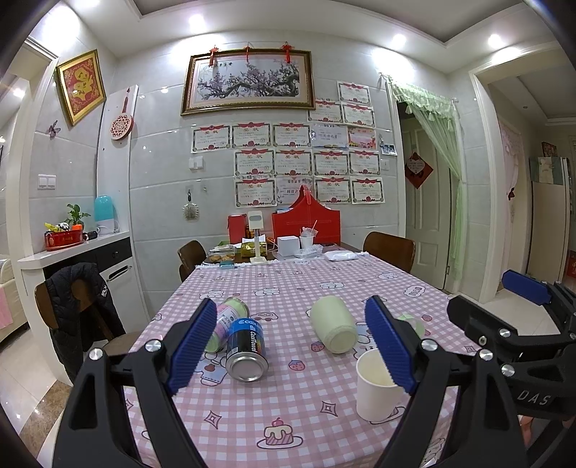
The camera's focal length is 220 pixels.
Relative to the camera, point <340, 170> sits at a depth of 149 cm.
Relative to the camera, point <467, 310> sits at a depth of 9 cm.
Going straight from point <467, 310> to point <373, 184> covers 161 cm.
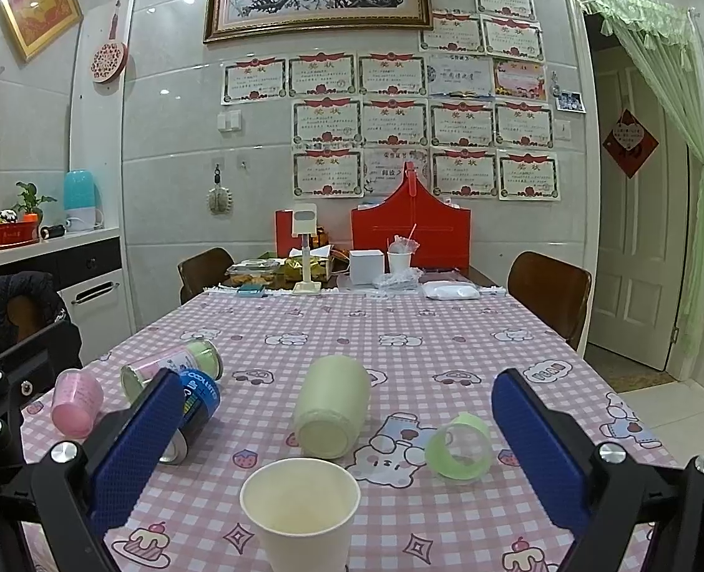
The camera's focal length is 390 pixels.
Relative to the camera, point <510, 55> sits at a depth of 127 cm.
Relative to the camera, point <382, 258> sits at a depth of 109 cm.
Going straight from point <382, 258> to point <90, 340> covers 121 cm.
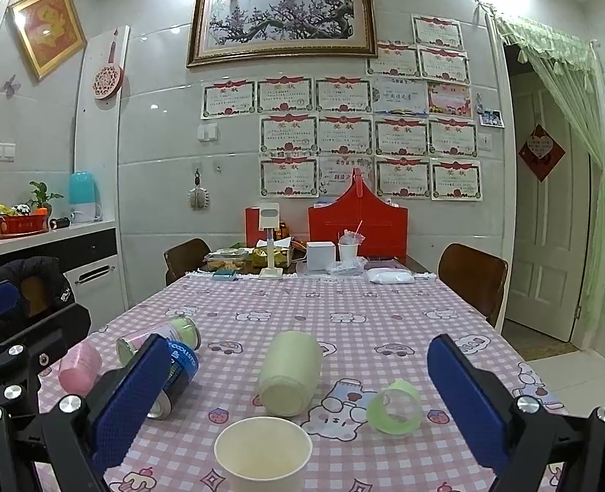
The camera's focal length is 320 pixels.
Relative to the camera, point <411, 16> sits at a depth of 128 cm.
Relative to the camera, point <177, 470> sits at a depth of 25 cm.
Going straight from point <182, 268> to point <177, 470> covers 90 cm.
